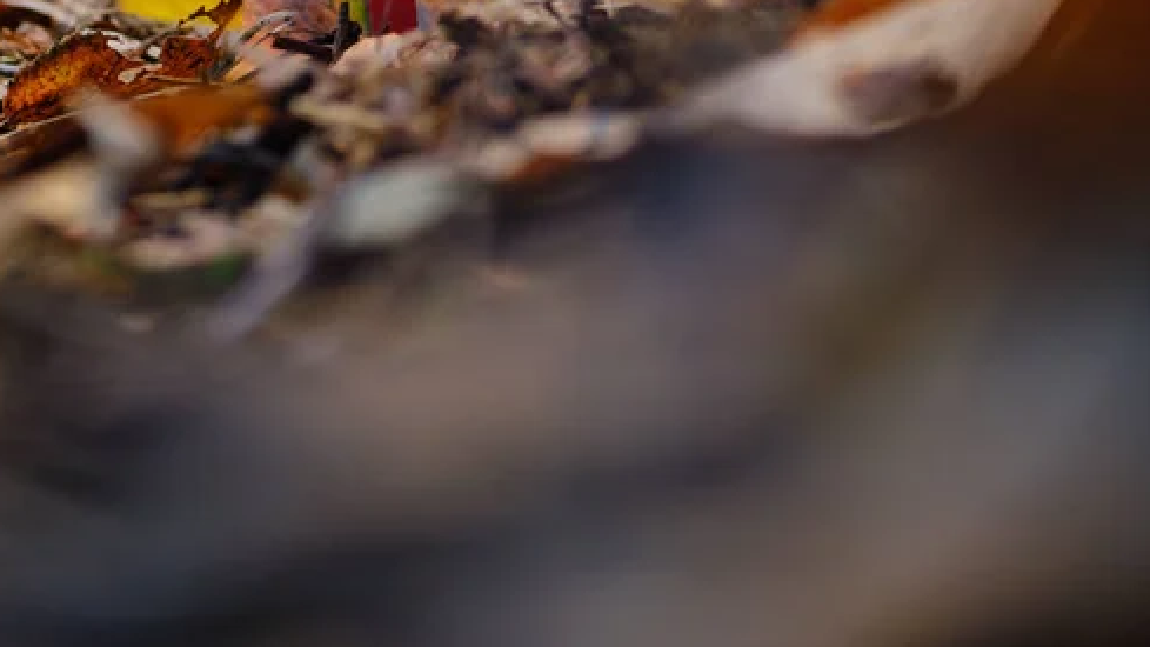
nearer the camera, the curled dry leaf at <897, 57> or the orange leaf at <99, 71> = curled dry leaf
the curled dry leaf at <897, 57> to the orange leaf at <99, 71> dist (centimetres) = 15.4
